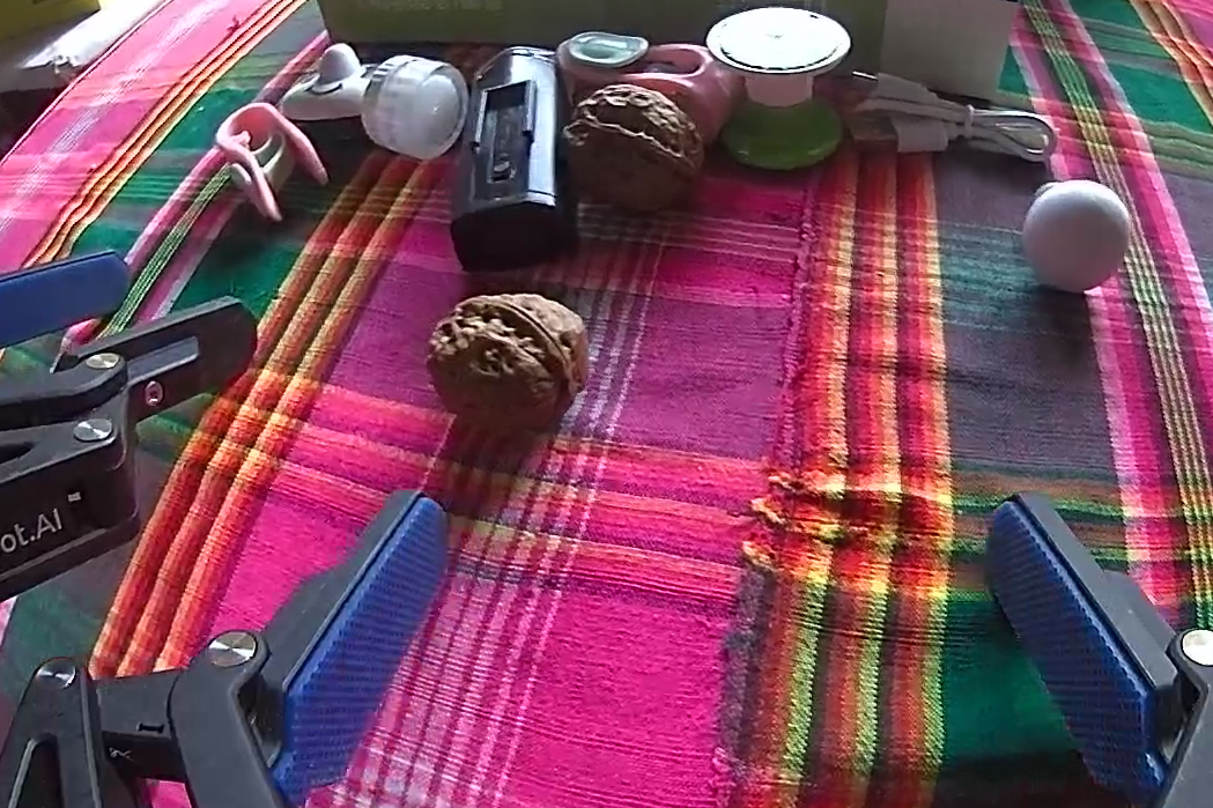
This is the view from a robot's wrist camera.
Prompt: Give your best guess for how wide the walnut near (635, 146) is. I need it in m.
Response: Close to 0.032 m.

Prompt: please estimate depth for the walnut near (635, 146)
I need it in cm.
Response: Somewhere near 15.1 cm.

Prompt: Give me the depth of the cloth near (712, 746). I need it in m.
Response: That's 0.094 m.

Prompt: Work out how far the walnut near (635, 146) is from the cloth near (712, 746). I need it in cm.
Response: My estimate is 11.8 cm.

